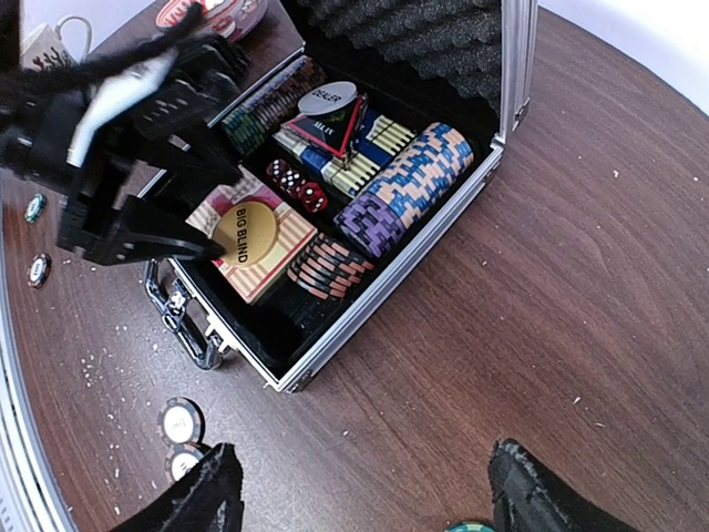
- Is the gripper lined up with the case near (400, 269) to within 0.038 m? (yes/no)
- Yes
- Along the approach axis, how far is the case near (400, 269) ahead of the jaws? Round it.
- Around 5 in to go.
